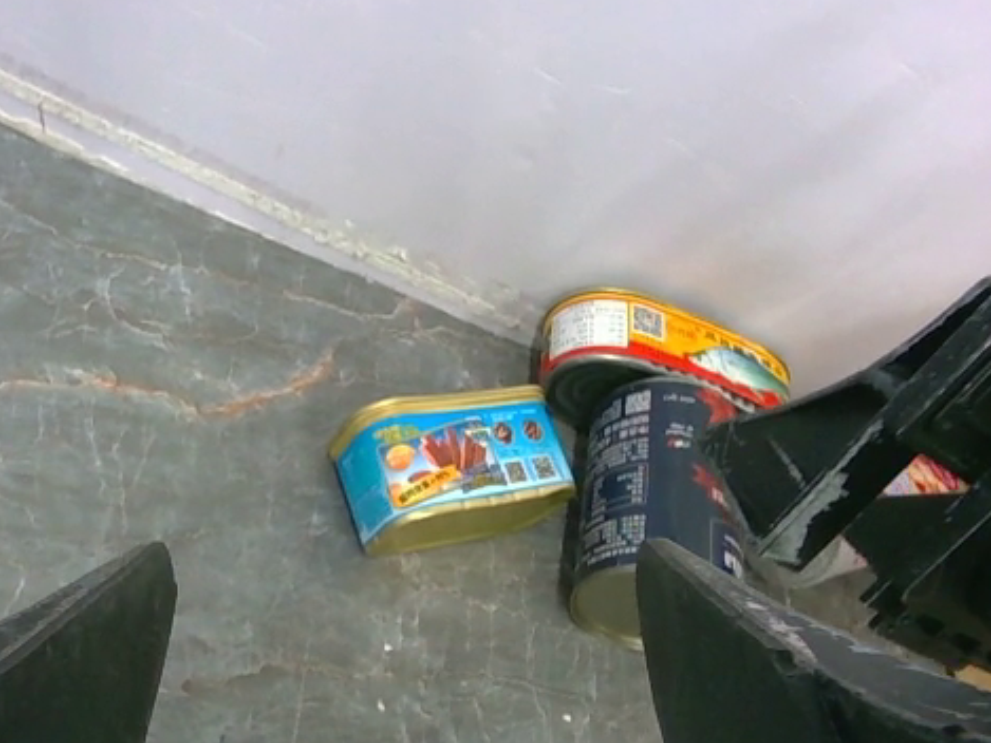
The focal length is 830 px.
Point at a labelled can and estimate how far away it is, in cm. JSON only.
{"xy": [609, 338], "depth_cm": 39.8}
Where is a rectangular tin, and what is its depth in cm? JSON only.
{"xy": [436, 471], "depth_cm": 32.8}
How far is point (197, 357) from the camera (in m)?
0.371
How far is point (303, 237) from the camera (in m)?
0.425
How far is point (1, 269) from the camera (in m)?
0.352
